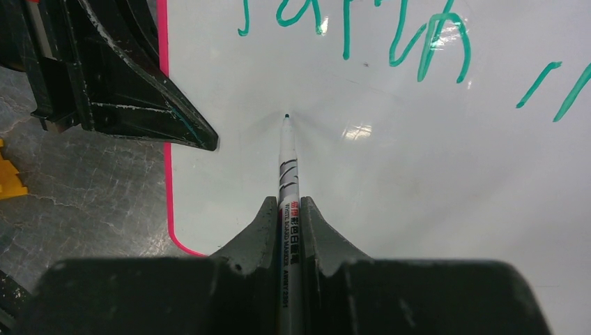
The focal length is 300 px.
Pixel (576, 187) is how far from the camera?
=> 18.0 cm
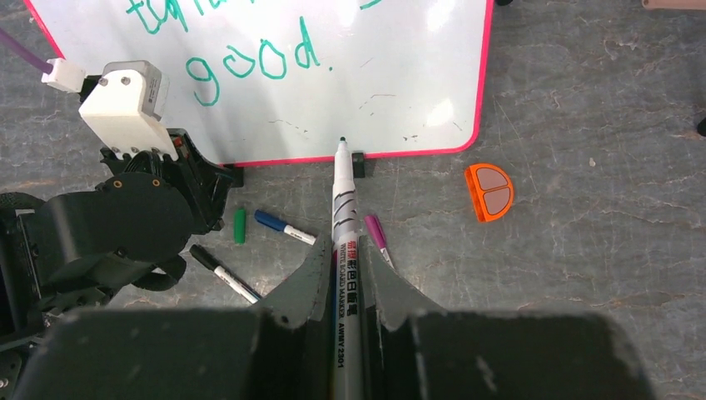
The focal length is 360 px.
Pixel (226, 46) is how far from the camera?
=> 34.9 cm
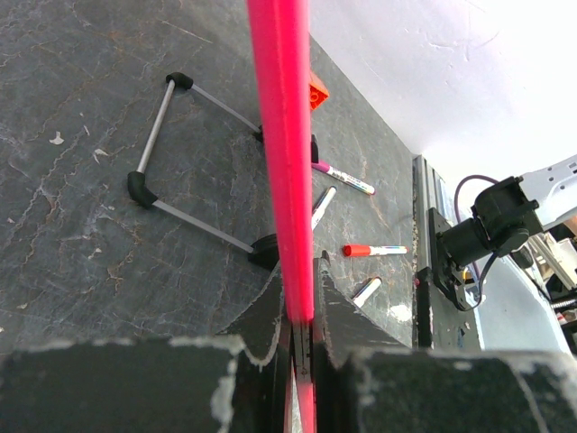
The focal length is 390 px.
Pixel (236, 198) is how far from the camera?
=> 32.8 cm
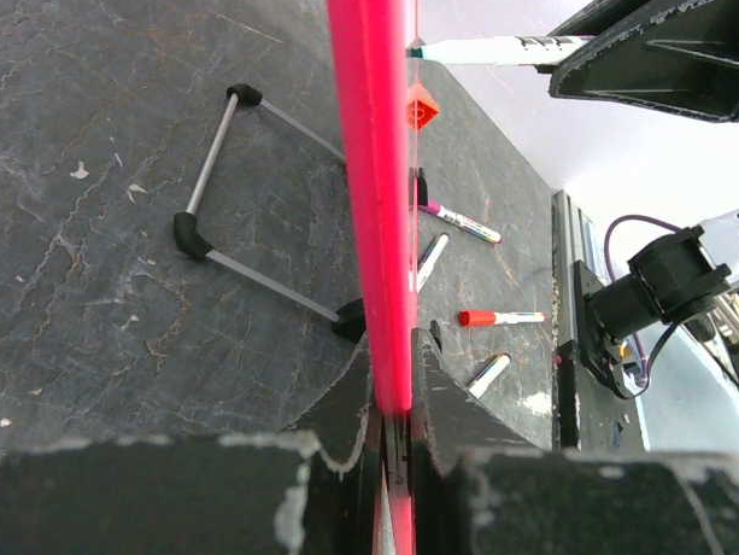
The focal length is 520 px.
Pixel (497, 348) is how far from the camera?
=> 42.3 cm
